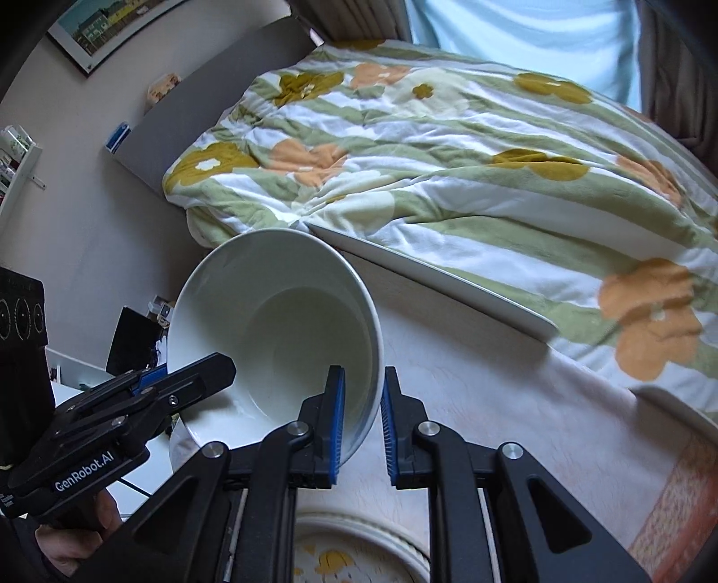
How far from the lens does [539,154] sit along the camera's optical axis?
1.505 ft

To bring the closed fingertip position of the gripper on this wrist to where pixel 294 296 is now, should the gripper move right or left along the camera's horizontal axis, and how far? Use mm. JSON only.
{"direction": "left", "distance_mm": 41}

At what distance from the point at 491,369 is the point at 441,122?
691 millimetres

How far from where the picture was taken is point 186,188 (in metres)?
0.621

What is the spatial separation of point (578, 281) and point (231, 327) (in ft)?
1.708

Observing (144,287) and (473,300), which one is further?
(144,287)

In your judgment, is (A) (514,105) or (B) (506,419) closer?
(B) (506,419)

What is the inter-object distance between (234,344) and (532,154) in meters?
0.686

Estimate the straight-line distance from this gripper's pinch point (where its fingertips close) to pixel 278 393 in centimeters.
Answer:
6.7

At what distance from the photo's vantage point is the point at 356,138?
0.714m

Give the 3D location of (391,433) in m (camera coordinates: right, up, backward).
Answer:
(0.010, -0.040, -0.079)

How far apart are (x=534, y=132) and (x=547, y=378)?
2.181 feet

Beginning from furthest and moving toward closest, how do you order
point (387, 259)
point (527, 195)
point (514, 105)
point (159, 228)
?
1. point (159, 228)
2. point (514, 105)
3. point (527, 195)
4. point (387, 259)

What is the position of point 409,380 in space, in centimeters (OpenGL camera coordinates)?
(4.4, -6.7, -23.9)

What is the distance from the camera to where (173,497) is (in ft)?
0.149

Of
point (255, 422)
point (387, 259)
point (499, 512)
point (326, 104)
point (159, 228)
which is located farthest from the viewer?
point (159, 228)

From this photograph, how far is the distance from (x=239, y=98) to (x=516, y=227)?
127.3 centimetres

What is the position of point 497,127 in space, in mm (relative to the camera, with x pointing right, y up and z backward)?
(364, 475, -552)

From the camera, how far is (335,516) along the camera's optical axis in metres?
0.173

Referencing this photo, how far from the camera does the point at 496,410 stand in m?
0.202

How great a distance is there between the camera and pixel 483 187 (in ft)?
1.508

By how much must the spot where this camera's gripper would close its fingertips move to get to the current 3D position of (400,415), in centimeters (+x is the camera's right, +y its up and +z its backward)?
(1.2, 0.0, 4.3)

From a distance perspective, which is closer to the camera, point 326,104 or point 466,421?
point 466,421

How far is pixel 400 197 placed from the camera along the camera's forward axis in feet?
1.772

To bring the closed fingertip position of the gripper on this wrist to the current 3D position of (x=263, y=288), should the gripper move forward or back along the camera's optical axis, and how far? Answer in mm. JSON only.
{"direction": "forward", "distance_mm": 27}

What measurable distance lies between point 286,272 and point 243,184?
64.0cm

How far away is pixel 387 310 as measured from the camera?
27.1cm
